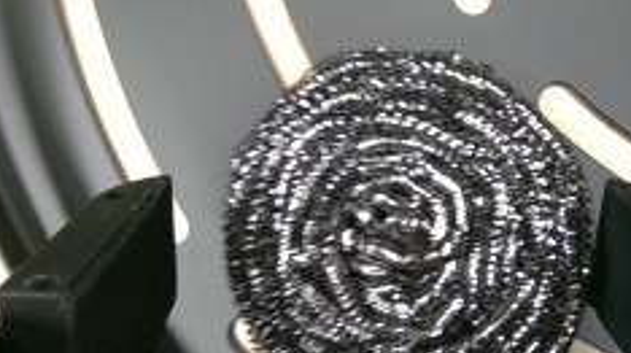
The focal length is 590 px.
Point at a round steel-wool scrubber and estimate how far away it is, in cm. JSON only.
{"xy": [411, 200], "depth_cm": 10.5}
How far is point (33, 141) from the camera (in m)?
0.13
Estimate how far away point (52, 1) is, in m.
0.13
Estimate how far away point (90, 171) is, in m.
0.13
